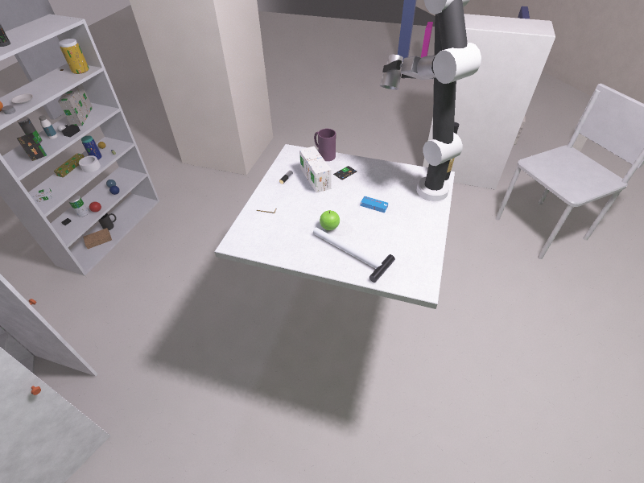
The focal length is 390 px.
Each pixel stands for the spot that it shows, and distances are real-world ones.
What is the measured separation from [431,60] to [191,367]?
1715 mm

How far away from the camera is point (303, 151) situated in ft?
5.075

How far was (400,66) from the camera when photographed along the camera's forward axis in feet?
4.253

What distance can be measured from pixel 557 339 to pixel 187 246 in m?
2.185

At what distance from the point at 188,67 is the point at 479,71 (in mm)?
1789

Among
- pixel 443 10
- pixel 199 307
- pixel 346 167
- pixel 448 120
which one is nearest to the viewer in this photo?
pixel 443 10

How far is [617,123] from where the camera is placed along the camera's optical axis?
212.9 cm

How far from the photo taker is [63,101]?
2060mm

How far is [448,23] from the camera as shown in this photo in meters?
1.092

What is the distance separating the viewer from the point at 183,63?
2497 mm

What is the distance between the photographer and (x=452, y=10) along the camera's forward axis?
3.553 feet

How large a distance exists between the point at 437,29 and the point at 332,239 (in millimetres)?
701

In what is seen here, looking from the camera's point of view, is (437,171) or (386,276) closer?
(386,276)

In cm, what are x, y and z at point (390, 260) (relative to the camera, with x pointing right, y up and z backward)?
(21.8, -6.0, -124.9)

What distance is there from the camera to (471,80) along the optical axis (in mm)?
2384

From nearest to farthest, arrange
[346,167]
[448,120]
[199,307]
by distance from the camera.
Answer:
[448,120], [346,167], [199,307]

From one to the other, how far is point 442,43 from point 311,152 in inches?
23.93

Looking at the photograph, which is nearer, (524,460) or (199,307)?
(524,460)

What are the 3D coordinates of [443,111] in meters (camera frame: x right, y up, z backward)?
(0.391, 0.417, -1.264)

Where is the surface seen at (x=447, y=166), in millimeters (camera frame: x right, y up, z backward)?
(442, 266, -1394)

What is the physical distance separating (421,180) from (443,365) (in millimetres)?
984

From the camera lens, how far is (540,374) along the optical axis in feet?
6.276
